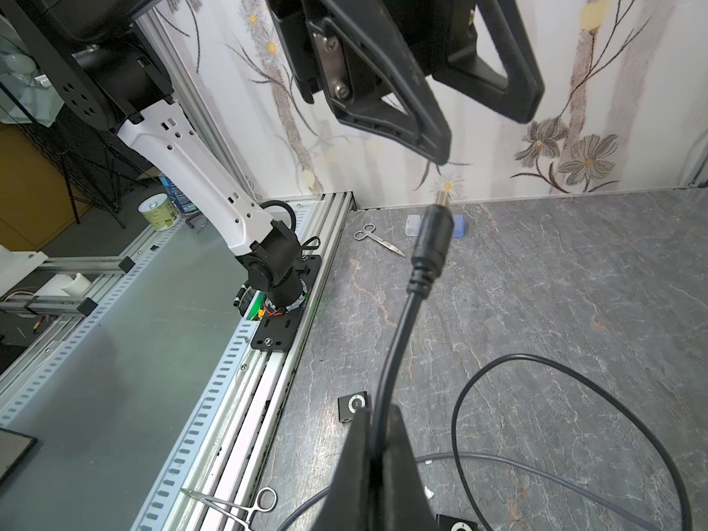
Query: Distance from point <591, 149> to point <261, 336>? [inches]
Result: 28.1
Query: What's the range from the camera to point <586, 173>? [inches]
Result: 23.5
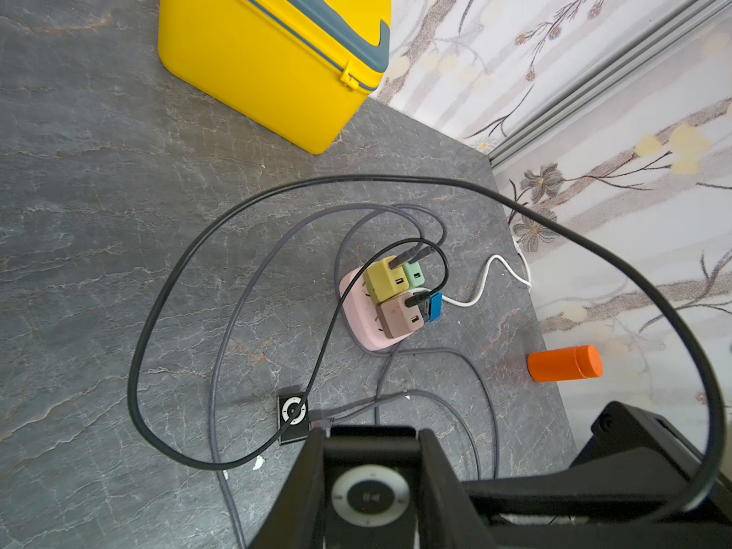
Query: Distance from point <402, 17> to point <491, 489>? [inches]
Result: 22.8
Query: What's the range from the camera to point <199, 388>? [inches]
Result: 10.6
